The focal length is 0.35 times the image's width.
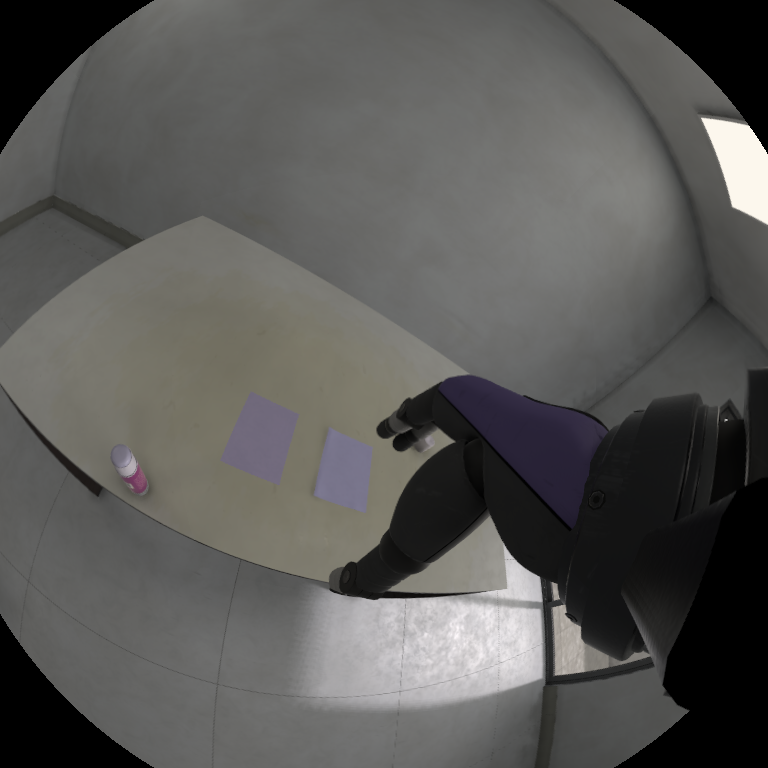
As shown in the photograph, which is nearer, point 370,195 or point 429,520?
point 429,520

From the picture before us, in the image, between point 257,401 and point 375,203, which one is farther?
point 375,203

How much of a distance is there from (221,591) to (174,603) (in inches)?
7.83

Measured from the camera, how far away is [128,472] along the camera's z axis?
0.18 metres

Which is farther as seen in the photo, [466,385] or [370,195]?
[370,195]

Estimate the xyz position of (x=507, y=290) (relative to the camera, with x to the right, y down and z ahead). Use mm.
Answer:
(715, -541, 1387)

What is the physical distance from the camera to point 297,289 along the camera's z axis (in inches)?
28.09

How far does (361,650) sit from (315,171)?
2.20 metres

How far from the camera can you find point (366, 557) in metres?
0.10

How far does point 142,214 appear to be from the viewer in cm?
100.3

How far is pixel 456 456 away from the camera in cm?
8.0

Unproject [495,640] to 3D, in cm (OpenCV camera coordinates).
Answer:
(70.8, 162.9, 105.1)

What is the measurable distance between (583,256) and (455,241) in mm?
808

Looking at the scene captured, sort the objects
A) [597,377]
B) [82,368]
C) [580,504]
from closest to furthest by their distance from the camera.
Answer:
1. [580,504]
2. [82,368]
3. [597,377]

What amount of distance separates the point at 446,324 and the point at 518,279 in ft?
1.70

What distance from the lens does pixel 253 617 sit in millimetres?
648

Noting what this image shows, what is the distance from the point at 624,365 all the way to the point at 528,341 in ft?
3.60

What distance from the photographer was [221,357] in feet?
1.45

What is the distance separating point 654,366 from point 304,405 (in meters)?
2.73

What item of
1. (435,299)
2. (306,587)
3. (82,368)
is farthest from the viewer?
(435,299)

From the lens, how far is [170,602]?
0.50 m

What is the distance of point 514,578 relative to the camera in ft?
4.86

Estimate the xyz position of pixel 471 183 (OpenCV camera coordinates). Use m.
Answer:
(0.422, -0.967, 1.003)
